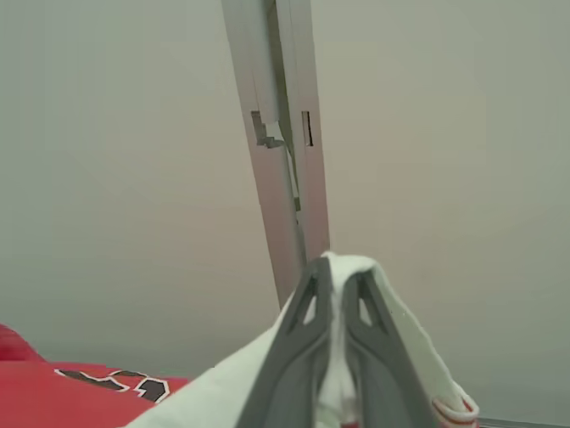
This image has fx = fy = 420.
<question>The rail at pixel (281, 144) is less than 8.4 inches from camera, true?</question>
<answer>no</answer>
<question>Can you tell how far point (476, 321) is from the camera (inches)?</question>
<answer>~19 inches</answer>
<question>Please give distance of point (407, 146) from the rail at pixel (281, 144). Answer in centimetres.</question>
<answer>~13 centimetres</answer>
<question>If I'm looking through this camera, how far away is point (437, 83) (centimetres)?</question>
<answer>~38 centimetres</answer>
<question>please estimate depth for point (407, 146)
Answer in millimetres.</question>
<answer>~413 millimetres</answer>
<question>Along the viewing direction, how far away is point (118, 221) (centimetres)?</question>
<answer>~56 centimetres</answer>
